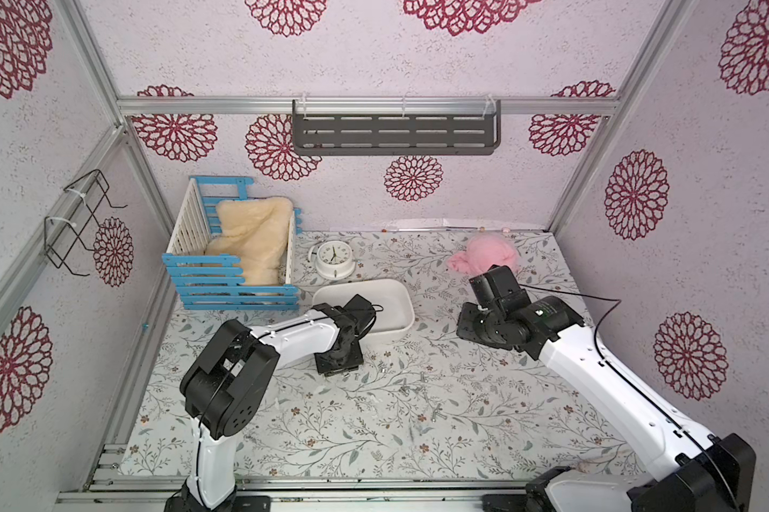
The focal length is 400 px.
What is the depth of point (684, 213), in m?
0.81
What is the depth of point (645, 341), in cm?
90.8
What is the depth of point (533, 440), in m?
0.85
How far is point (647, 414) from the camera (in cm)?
43.8
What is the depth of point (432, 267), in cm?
115.9
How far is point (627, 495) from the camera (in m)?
0.48
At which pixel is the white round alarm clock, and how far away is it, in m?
(333, 259), 1.116 m
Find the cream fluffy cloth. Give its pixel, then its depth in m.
(268, 220), 1.119 m
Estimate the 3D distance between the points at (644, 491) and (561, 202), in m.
0.90
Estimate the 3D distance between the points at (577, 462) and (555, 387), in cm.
16.0
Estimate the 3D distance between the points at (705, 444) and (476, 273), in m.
0.32
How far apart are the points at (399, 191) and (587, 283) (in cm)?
58.8
